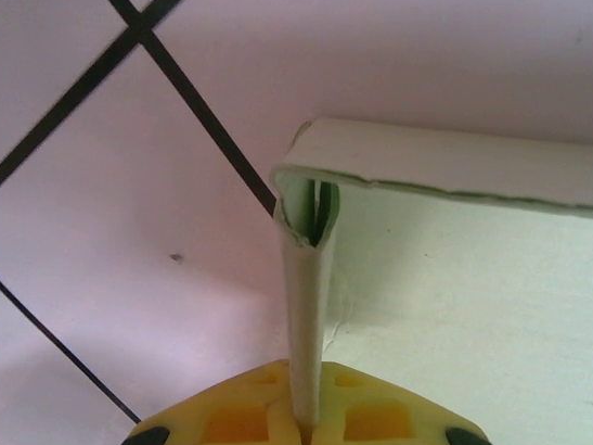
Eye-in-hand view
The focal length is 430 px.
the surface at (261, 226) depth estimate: 10 cm
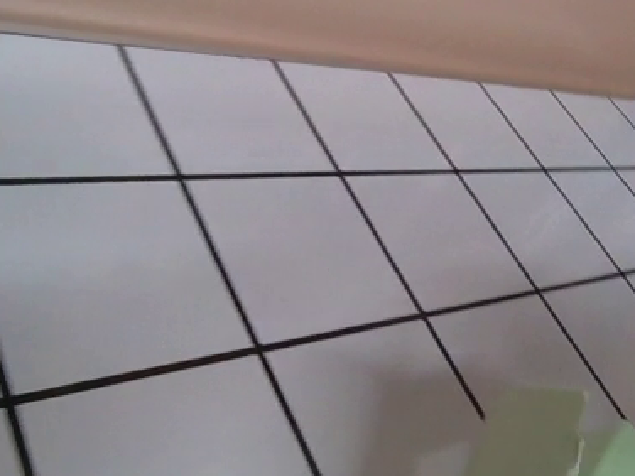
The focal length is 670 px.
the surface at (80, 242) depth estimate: 28 cm
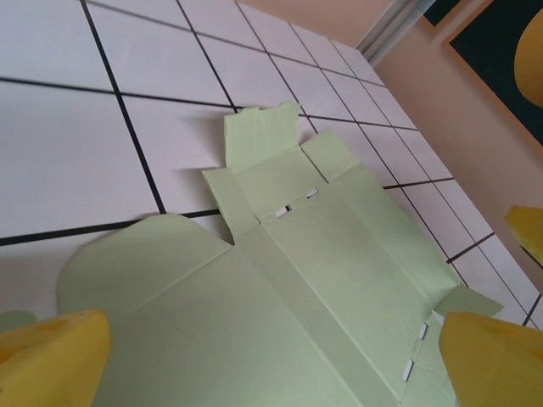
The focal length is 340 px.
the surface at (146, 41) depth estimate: 28 cm
